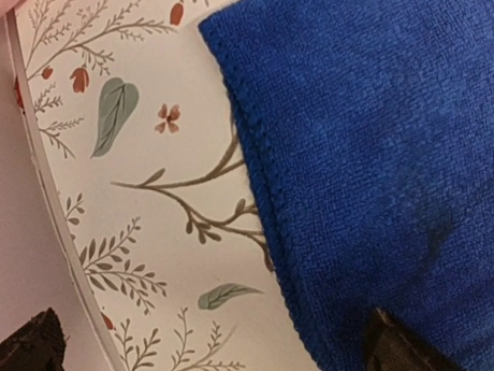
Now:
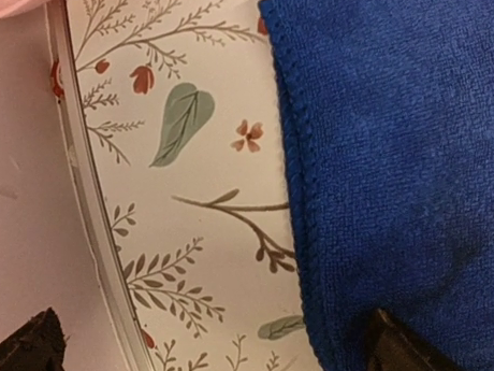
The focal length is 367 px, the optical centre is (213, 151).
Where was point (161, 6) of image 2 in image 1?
[91, 12]
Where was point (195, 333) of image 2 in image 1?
[145, 310]
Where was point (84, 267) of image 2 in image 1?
[56, 265]
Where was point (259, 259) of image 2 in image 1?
[189, 232]
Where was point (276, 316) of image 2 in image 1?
[212, 286]
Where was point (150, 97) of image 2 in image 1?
[87, 94]
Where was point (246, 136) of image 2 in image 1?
[166, 118]
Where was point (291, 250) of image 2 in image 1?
[215, 219]
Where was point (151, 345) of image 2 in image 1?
[111, 327]
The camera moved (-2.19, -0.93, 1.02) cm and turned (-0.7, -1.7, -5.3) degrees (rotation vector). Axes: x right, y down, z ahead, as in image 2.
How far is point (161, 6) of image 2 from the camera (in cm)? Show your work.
Match in image 1: (91, 12)
Lens distortion: too large to triangulate
Depth ~ 13.4 cm
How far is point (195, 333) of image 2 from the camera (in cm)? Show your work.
Match in image 1: (145, 310)
Lens distortion: too large to triangulate
Depth ~ 12.6 cm
